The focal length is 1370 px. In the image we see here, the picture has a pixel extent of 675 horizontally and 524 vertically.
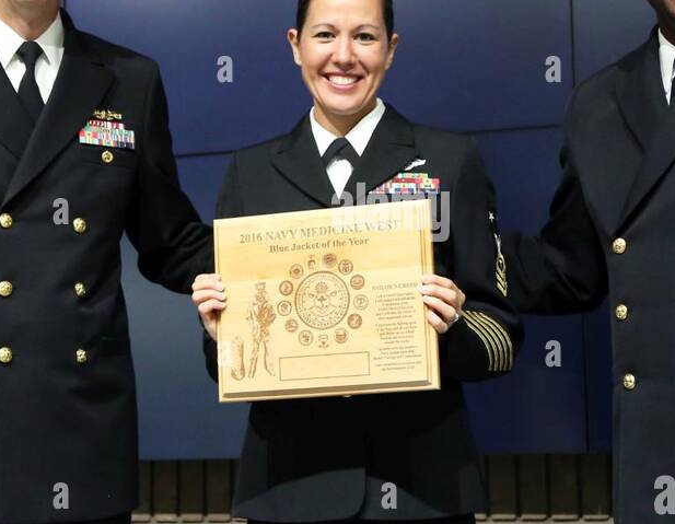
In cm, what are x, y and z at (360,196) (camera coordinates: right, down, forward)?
(4, -13, 263)

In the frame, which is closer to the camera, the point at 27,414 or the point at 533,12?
the point at 27,414

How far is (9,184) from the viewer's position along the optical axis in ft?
8.56

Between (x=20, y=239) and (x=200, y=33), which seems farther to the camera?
(x=200, y=33)

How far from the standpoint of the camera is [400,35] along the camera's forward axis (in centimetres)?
396

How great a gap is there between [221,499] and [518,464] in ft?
3.06

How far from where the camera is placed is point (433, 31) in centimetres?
391

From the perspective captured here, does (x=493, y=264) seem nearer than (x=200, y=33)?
Yes

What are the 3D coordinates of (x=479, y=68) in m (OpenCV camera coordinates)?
(0.40, -0.55, 3.86)

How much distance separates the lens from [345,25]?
264 cm

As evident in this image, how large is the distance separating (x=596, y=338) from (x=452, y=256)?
1173mm

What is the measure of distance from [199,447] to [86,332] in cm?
149

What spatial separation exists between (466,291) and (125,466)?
2.41ft

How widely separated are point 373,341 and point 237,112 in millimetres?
1730

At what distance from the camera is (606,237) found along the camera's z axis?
260 centimetres

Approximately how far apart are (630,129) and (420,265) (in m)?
0.52

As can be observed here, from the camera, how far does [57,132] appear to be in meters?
2.65

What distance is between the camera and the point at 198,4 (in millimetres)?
4114

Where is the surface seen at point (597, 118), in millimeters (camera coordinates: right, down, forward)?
(521, -287, 2720)

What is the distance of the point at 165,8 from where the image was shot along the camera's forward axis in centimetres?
415

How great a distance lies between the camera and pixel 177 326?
13.5 ft
